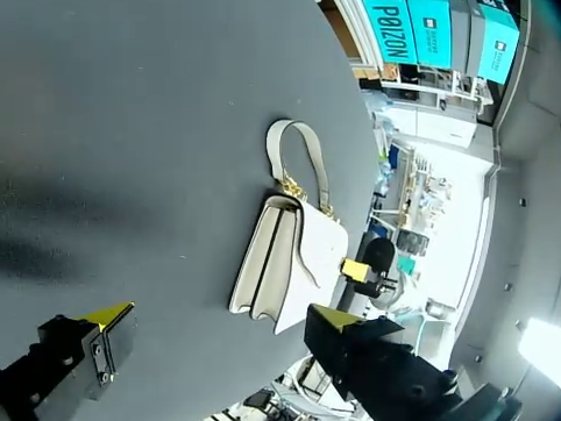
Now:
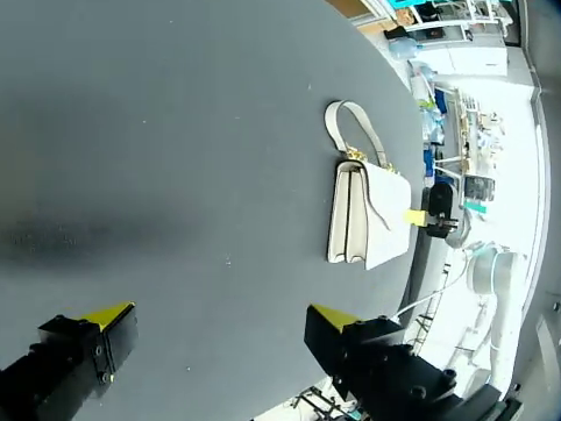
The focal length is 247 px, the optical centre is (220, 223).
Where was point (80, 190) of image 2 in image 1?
[39, 121]
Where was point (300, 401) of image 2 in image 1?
[208, 418]
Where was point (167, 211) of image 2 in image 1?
[129, 178]
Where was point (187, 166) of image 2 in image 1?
[165, 135]
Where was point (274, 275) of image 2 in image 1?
[220, 281]
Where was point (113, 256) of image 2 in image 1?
[53, 217]
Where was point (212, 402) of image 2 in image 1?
[135, 414]
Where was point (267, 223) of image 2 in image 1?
[226, 223]
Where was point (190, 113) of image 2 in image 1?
[185, 80]
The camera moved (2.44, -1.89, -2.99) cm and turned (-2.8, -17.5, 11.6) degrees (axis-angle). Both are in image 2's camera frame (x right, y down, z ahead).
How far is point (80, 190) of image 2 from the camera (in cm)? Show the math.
Match in image 1: (39, 121)
Lens distortion: too large to triangulate
Estimated depth ≈ 15.0 cm
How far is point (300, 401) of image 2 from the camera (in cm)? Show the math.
Match in image 1: (208, 418)
Lens distortion: too large to triangulate
Estimated depth ≈ 211.8 cm
